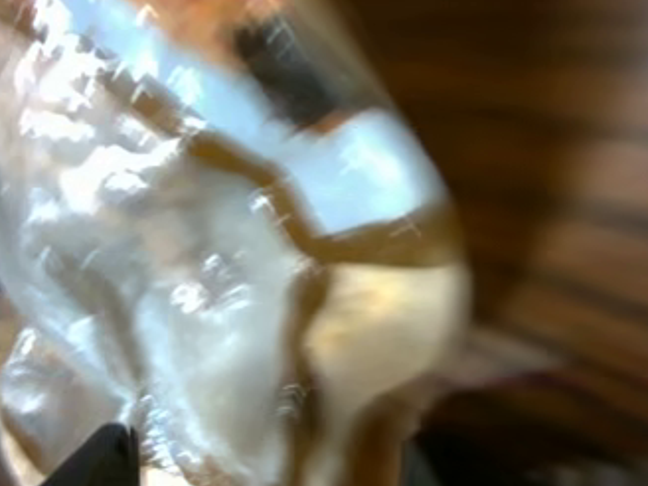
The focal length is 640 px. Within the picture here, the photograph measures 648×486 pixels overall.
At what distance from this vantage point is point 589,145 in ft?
0.200

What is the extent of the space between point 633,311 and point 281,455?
0.212 feet

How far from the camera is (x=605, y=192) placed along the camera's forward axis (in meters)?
0.062

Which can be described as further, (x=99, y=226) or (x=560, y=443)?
(x=99, y=226)

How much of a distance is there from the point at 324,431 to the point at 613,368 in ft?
0.155

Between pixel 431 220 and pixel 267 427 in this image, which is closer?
pixel 431 220

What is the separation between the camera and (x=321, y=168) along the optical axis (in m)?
0.079

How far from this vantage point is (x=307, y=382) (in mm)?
96

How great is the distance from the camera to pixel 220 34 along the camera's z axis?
7.9 cm

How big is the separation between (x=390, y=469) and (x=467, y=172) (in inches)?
2.05

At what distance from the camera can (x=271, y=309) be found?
93mm

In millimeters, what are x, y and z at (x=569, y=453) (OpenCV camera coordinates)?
(29, 25, 77)

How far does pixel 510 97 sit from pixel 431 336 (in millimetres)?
33

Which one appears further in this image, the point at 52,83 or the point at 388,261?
the point at 52,83

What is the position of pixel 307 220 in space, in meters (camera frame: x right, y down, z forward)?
(-0.002, -0.003, 0.083)

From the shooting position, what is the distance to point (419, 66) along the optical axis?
2.78 inches

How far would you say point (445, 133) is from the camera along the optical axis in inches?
2.83

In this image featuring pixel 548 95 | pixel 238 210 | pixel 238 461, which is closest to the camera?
pixel 548 95

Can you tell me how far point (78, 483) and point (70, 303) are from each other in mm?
57

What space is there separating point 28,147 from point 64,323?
0.117ft

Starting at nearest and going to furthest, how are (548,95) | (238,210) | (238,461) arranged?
(548,95)
(238,210)
(238,461)

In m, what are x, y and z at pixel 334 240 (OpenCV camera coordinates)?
(0.001, 0.000, 0.082)

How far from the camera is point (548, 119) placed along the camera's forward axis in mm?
63
